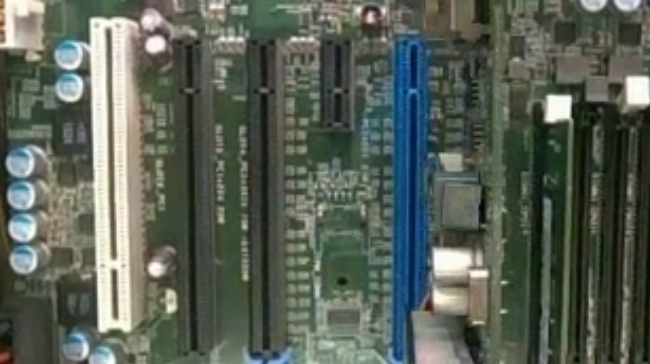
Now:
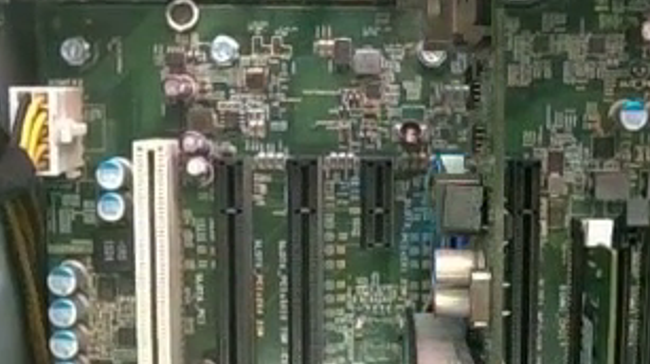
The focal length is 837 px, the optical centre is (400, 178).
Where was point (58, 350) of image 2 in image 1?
[16, 233]
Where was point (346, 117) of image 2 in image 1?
[306, 1]
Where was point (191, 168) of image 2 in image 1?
[150, 47]
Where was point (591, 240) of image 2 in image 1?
[551, 116]
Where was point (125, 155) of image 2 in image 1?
[84, 37]
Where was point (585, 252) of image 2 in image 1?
[545, 132]
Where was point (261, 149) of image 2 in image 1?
[221, 32]
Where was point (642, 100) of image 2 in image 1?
out of view
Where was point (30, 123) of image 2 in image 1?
out of view
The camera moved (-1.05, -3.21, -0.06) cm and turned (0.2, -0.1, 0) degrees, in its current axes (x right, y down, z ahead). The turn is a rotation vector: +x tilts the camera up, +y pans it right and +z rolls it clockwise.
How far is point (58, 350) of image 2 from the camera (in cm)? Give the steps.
Same point in image 1: (16, 233)
Lens distortion: small
With the camera's turn undone = (16, 233) rotated by (-0.2, 0.1, 0) degrees = (18, 236)
Parallax in y = 236 - 350 = -114 px
Pixels from centre = 236 - 178 = 58 px
Depth = (focal length * move down - pixels from centre * move ahead) / parallax = (837 * (-3.21) - 58 * (-0.06)) / (-114) = (-2686.77 - (-3.48)) / (-114) = -2683.29 / (-114) = 23.5 cm
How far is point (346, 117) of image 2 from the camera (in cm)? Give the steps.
Same point in image 1: (306, 1)
Lens distortion: small
With the camera's turn undone = (306, 1) rotated by (-0.2, 0.1, 0) degrees = (308, 4)
Parallax in y = 4 - 117 = -113 px
Pixels from centre = 4 - 178 = -174 px
Depth = (focal length * move down - pixels from centre * move ahead) / parallax = (837 * (-3.21) - (-174) * (-0.06)) / (-113) = (-2686.77 - 10.44) / (-113) = -2697.21 / (-113) = 23.9 cm
